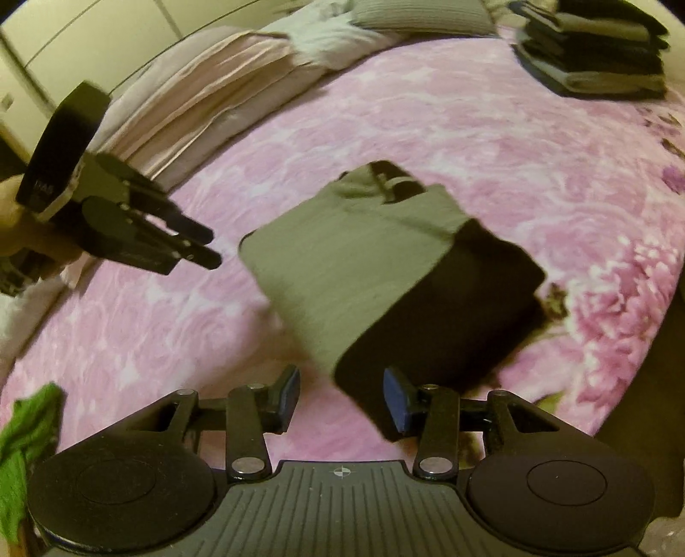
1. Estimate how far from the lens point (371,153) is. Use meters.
Roughly 0.426 meters from the viewpoint.
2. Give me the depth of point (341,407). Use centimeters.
26.6 centimeters, roughly.
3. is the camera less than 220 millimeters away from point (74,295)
No.
